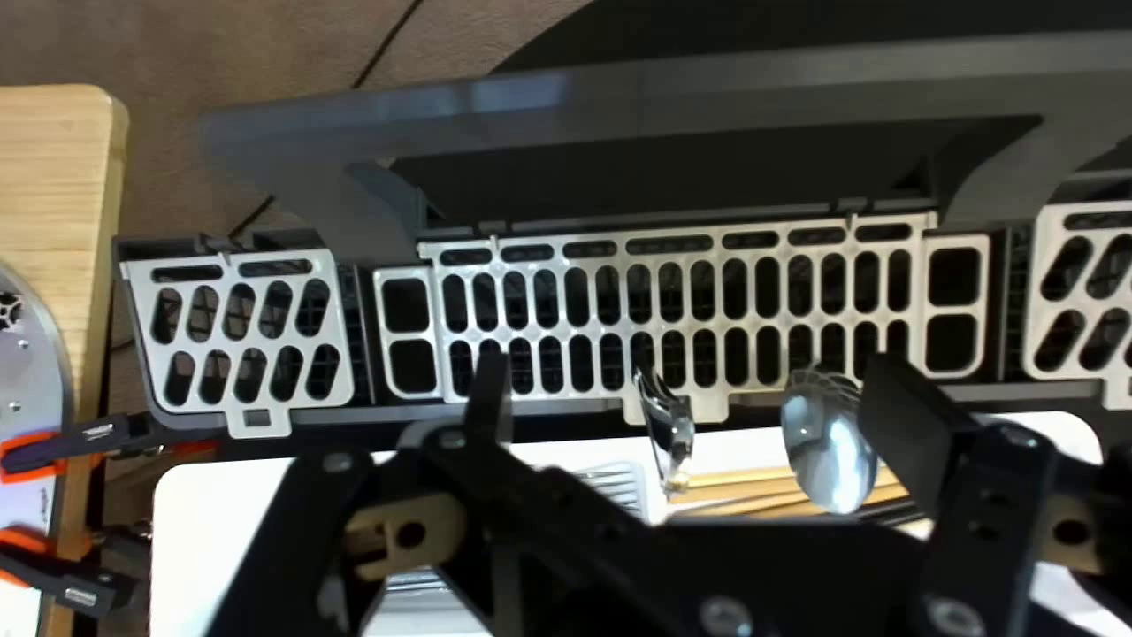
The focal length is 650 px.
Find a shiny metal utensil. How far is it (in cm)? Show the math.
Pixel: (669, 423)
Opposite edges: (648, 432), (692, 419)
Apparent size = √((692 - 648)² + (432 - 419)²) = 46 px
Real size ≈ 1.8 cm
Distance = focal length × real size / apparent size = 650 × 1.8 / 46 = 25.4 cm
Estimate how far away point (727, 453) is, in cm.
37.0
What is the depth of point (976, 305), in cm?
24.4
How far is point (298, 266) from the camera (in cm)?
26.7
